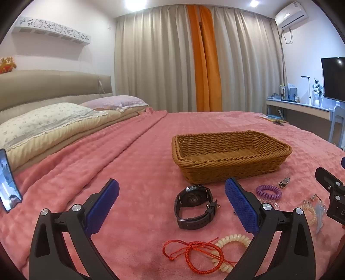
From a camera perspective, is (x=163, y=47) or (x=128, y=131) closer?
(x=128, y=131)

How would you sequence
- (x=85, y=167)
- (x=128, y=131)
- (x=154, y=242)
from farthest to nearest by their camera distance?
(x=128, y=131), (x=85, y=167), (x=154, y=242)

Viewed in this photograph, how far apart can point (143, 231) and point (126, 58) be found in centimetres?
249.7

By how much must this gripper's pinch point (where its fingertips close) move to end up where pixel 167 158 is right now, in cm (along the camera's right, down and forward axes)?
(-1.3, 1.1, 25.3)

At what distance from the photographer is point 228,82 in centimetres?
184.6

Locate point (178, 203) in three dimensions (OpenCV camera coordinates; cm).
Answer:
(0.9, 9.5, 19.0)

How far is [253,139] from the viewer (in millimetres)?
375

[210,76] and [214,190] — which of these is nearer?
[214,190]

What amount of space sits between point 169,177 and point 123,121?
683 mm

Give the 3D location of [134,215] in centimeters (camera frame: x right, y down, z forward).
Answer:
(-6.0, 11.6, 18.3)

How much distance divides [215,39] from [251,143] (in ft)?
7.334

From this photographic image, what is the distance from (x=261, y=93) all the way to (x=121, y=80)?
8.030ft

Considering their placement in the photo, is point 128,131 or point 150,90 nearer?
point 128,131

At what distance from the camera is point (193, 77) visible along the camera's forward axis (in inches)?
73.70

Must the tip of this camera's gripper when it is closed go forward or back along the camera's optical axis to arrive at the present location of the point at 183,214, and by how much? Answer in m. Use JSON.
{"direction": "forward", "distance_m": 0.054}

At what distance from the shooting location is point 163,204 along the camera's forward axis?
21.0 centimetres

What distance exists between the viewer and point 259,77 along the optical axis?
1713 millimetres

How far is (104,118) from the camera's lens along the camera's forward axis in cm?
67.5

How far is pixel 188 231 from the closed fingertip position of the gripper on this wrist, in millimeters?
92

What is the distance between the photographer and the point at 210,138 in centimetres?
38.3

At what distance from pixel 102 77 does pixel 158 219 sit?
1.791m

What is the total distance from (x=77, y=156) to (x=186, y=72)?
1.946 m

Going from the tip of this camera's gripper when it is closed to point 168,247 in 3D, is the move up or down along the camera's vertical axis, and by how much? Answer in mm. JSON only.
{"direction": "down", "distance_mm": 97}

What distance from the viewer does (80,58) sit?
112.5 centimetres

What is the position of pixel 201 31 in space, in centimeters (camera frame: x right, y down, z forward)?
(49.0, -189.2, 161.8)

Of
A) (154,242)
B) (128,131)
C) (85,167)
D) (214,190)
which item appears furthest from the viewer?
(128,131)

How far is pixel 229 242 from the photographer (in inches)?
4.79
